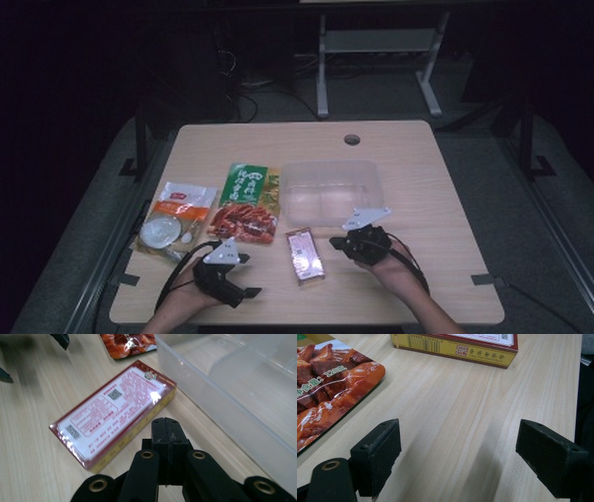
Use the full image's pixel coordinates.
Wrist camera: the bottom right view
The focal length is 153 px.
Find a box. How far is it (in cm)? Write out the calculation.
Location: (462, 344)
Opposite edges: (415, 351), (517, 351)
Size in pixels = 517 − 415 = 102 px
True size ≈ 10.0 cm
Depth = focal length × true size / size in pixels = 153 × 10.0 / 102 = 15.0 cm
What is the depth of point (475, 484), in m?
0.11
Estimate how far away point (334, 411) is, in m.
0.12
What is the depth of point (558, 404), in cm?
14.3
